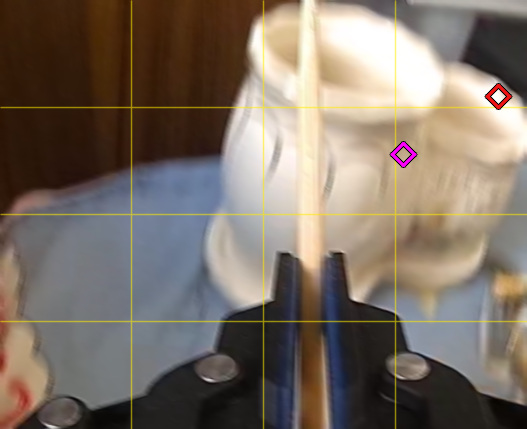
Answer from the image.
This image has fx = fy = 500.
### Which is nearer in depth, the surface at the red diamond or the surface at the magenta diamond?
The surface at the magenta diamond is closer to the camera.

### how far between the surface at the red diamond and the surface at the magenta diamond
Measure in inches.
Roughly 4.6 in in a straight line.

